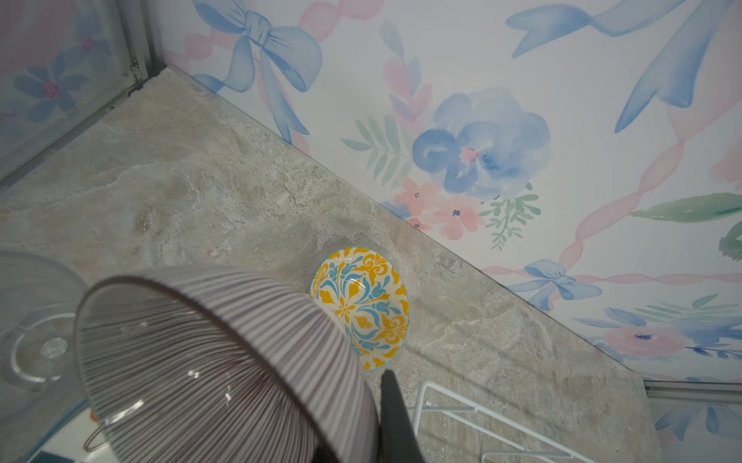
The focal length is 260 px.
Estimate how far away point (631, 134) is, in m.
0.257
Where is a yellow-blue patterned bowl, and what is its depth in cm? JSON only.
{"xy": [356, 285], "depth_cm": 32.7}
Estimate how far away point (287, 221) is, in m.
0.322
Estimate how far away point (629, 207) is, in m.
0.317
